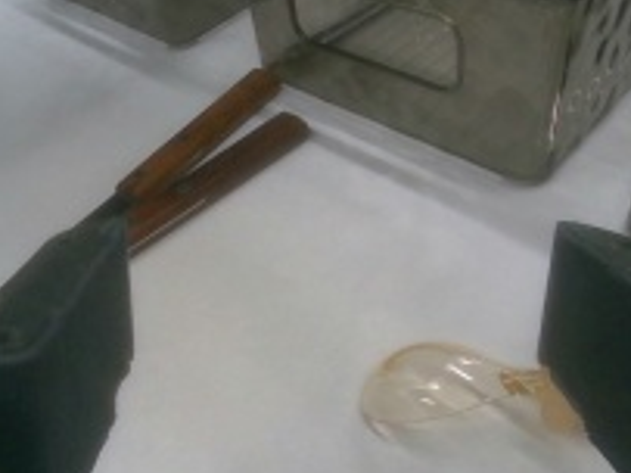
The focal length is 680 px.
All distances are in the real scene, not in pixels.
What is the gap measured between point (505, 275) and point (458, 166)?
5.8cm

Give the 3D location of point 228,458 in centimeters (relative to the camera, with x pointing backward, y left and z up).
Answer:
(-19.5, 2.5, -6.4)

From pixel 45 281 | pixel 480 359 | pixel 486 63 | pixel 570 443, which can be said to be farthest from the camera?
pixel 486 63

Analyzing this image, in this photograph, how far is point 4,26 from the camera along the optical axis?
40.9cm

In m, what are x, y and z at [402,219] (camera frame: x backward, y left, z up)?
(-0.255, -0.032, 0.007)

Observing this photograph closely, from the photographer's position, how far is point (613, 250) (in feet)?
0.30

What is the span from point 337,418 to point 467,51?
13.0 centimetres

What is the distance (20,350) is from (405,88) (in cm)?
22.5

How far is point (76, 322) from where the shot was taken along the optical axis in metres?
0.07

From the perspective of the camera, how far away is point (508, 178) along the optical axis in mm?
263

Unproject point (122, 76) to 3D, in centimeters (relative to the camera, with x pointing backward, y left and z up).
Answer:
(-35.1, 10.2, 8.5)

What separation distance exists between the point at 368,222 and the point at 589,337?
0.542 feet

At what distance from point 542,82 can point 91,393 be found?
0.627ft

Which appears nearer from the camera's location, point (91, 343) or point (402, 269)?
point (91, 343)

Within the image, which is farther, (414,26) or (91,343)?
(414,26)

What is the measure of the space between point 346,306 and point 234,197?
0.07m

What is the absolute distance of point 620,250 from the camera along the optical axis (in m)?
0.09

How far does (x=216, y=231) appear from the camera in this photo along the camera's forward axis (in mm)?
261

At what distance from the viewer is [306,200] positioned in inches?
10.53

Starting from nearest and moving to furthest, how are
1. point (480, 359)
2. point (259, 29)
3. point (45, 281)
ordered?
point (45, 281) < point (480, 359) < point (259, 29)

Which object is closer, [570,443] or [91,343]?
[91,343]

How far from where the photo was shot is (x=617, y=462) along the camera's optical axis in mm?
88

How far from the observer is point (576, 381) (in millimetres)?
96
